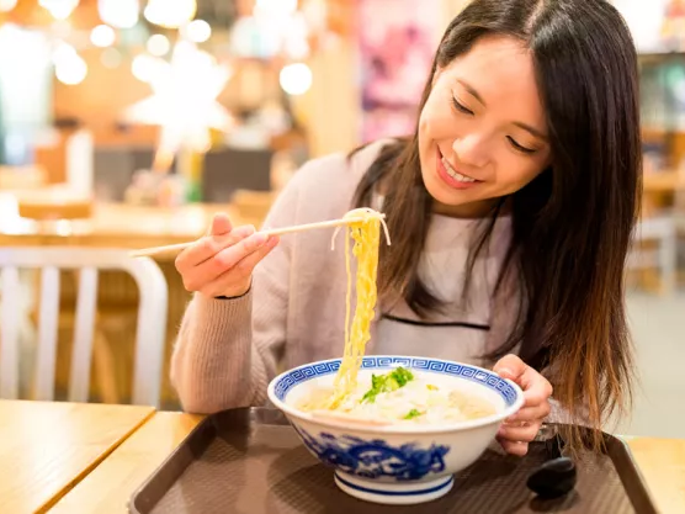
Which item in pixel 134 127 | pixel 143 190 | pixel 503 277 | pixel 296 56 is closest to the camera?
pixel 503 277

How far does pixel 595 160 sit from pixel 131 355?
120 inches

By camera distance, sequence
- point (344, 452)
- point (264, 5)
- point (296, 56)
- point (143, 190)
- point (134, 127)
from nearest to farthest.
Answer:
point (344, 452) → point (143, 190) → point (264, 5) → point (296, 56) → point (134, 127)

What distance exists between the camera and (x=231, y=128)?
891 cm

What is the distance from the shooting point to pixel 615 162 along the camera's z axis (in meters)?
1.32

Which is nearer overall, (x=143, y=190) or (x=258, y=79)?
(x=143, y=190)

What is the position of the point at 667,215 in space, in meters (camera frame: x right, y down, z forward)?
(2.70, -0.35, 7.39)

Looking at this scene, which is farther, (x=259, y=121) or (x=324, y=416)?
(x=259, y=121)

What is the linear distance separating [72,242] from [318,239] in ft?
6.84

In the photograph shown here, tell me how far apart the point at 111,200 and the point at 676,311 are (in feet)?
13.2

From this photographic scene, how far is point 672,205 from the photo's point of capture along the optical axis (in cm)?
815

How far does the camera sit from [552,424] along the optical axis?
126 cm

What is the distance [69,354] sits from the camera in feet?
13.3

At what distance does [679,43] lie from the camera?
29.0 feet

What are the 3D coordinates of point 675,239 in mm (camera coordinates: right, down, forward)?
(2858, -148, 7621)

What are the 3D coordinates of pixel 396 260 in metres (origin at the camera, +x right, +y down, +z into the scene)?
(0.09, 0.01, 1.53)

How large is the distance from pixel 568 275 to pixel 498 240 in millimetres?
190

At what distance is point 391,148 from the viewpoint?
1663mm

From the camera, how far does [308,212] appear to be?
5.35ft

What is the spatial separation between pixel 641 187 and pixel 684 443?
0.40 meters

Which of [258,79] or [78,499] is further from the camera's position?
[258,79]

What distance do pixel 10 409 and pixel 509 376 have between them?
0.76 metres

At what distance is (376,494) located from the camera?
101cm
